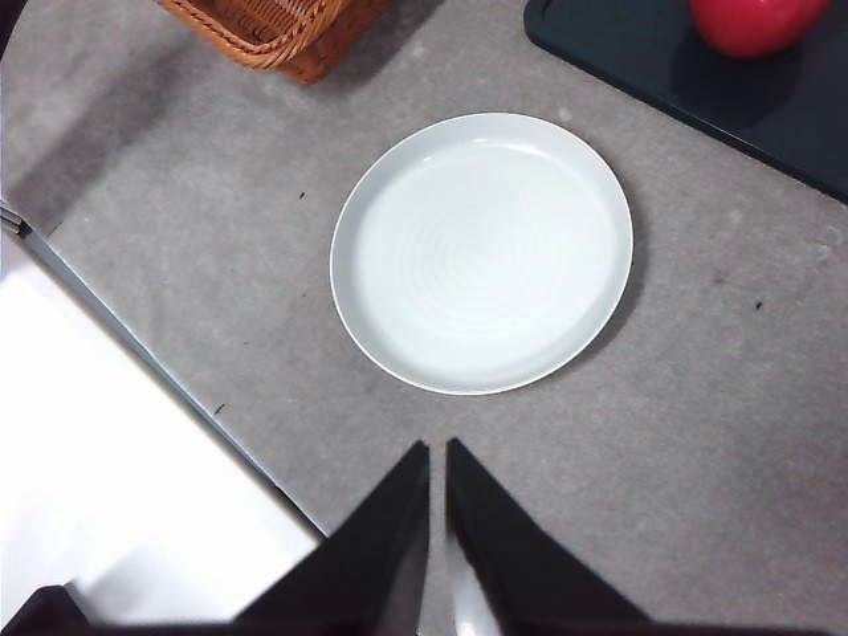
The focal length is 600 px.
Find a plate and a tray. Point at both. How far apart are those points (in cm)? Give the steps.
Plate: pixel (480, 253), depth: about 37.6 cm
Tray: pixel (663, 68), depth: about 38.4 cm
Difference across the image: about 16.7 cm
Depth difference = 38.4 - 37.6 = 0.8 cm
Distance = sqrt(difference across the image^2 + depth difference^2) = sqrt(16.7^2 + 0.8^2) = 16.7 cm
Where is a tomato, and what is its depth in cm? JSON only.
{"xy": [755, 21], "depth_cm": 32.9}
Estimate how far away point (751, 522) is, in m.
0.299
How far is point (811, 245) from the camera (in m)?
0.333
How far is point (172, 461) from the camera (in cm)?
38.7
